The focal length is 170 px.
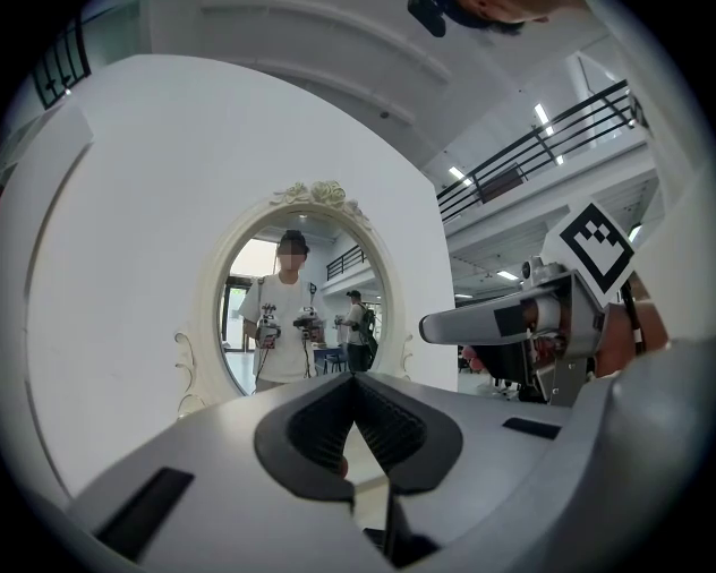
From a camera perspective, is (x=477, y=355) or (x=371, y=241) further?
(x=371, y=241)

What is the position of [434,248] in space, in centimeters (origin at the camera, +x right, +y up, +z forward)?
(35.2, 17.5, 73.7)

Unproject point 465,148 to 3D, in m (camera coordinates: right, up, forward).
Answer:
(2.720, 3.483, 3.200)

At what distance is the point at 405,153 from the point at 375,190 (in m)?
4.513

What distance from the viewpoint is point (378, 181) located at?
2.032 feet

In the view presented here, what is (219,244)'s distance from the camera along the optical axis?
0.988 ft

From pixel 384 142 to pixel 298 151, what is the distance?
23.79 inches

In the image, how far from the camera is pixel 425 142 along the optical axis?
129.13 inches

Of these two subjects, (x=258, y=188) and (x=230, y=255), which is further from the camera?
(x=258, y=188)

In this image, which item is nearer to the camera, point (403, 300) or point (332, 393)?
point (332, 393)

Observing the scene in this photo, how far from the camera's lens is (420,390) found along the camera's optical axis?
79mm

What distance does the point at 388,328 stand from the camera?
1.635 feet

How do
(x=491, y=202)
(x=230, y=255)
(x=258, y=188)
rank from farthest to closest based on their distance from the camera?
1. (x=491, y=202)
2. (x=258, y=188)
3. (x=230, y=255)

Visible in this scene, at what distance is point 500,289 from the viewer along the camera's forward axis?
15.058 ft

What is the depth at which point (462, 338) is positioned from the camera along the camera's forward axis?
0.351ft

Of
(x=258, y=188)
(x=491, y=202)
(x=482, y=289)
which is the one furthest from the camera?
(x=482, y=289)

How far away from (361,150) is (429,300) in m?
0.703

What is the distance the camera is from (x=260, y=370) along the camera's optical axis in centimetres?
32.3

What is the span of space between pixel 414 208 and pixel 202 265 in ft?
2.588

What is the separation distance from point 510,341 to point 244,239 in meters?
0.461

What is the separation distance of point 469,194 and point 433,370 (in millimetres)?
3101

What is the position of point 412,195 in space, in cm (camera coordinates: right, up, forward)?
(26.7, 44.2, 74.7)

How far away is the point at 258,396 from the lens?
0.067m
